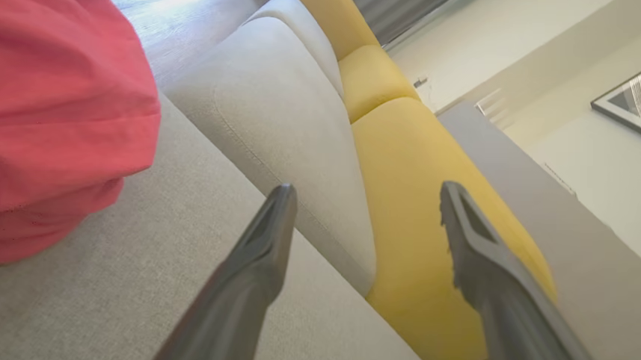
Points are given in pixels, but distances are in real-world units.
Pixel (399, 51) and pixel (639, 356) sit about 290 centimetres from each other.
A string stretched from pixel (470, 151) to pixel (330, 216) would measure 106 centimetres.
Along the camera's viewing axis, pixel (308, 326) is 39 centimetres out.
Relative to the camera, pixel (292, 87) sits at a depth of 94 centimetres.
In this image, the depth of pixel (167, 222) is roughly 31 centimetres.
